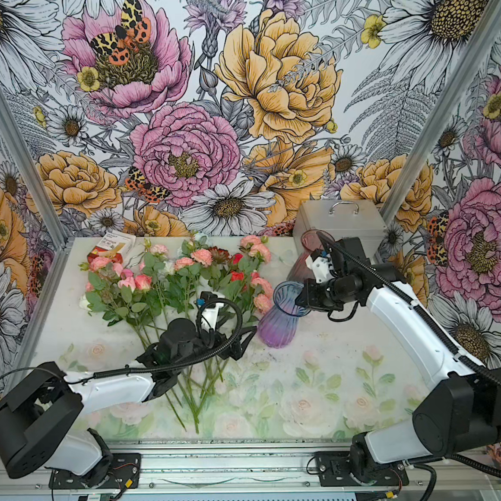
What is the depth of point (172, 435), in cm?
80.7
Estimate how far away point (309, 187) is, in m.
1.108
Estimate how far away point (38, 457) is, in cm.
44.1
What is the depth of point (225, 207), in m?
1.177
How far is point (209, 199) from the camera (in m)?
1.147
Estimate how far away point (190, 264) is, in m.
1.075
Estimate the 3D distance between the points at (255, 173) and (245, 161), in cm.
5.2
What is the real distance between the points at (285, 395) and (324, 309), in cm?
27.9
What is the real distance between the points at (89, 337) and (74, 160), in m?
0.547
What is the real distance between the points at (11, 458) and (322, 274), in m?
0.669
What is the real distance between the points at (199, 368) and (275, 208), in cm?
62.2
